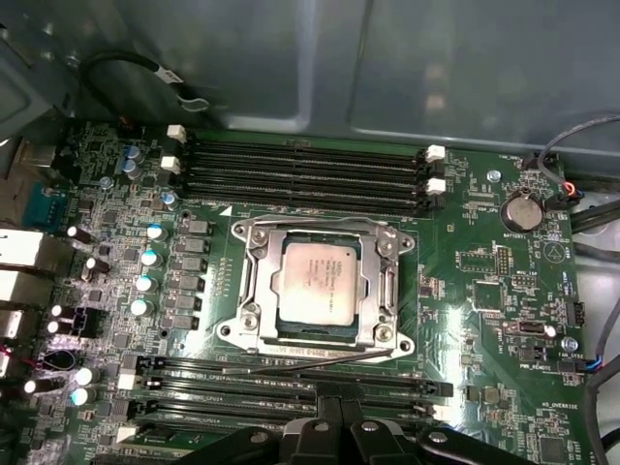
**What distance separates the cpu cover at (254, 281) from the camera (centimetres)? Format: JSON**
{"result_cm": 20.4}

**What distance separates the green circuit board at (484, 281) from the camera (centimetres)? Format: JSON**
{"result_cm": 21.0}

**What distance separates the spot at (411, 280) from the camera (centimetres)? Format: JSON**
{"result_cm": 21.0}

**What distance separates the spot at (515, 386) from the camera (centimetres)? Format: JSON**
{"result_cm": 19.5}

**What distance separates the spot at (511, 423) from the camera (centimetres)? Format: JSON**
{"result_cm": 19.0}

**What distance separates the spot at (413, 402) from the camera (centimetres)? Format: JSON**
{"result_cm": 18.8}

